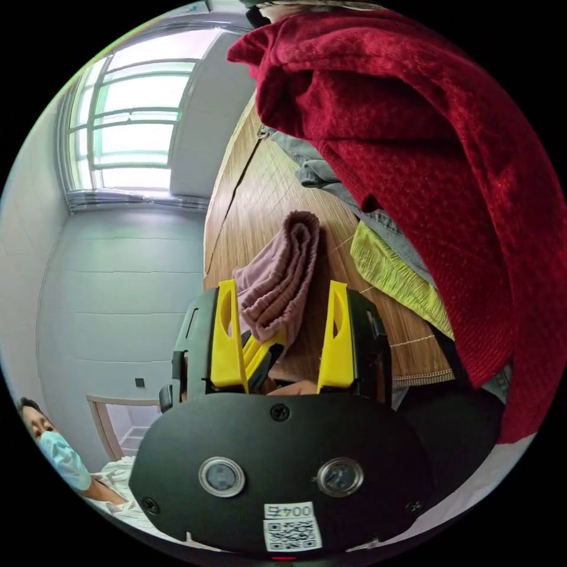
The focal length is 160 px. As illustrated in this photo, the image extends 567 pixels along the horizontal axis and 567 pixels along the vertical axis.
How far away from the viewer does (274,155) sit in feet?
1.377

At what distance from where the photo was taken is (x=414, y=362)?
5.35 inches

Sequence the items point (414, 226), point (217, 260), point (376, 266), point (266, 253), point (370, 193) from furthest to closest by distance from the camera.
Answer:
1. point (217, 260)
2. point (266, 253)
3. point (376, 266)
4. point (370, 193)
5. point (414, 226)

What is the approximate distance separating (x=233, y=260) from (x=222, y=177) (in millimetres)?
967

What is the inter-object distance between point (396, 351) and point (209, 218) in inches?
73.41

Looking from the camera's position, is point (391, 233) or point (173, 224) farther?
point (173, 224)

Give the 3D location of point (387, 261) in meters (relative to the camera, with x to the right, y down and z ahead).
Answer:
(0.115, -0.030, 0.167)

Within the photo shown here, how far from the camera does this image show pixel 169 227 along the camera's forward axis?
7.311ft

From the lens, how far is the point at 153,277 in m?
1.865

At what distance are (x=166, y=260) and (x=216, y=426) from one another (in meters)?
2.705

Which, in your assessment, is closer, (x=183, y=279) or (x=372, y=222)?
(x=372, y=222)

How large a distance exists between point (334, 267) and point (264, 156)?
1.707ft

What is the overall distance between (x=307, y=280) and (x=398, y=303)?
0.132 metres

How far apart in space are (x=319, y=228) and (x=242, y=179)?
63.5 cm

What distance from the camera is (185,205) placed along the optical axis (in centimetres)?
225.1

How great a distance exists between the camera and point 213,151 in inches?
59.52

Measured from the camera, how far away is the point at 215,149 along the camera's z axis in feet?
4.871

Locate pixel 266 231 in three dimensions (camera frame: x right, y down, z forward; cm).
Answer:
(-5.8, -15.9, 44.1)

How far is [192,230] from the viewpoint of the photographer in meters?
2.425

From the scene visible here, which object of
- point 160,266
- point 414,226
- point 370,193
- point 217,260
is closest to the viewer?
point 414,226

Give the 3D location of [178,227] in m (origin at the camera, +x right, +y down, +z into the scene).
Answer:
(-1.822, -1.028, 2.318)

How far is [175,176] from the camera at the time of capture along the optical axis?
5.740 feet
